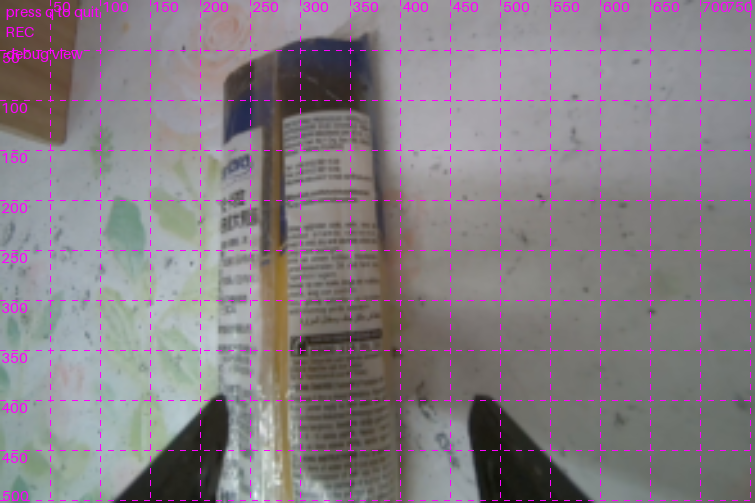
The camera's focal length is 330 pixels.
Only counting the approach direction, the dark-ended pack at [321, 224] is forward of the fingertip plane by 5.2 centimetres.
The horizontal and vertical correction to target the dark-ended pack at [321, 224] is 0.9 centimetres left and 3.2 centimetres up.
